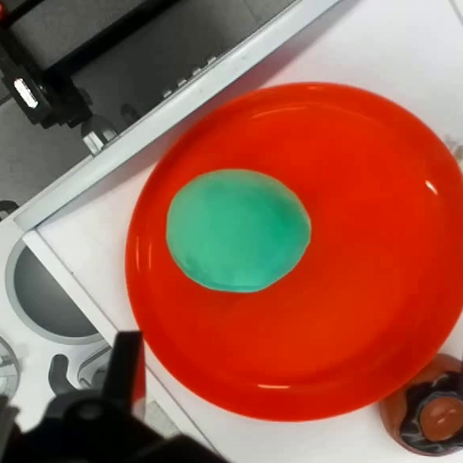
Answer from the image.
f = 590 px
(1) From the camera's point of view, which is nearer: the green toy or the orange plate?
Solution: The green toy
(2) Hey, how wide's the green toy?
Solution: 2.6 inches
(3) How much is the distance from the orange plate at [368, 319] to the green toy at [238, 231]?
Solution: 4.5 inches
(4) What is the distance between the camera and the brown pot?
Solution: 12.9 inches
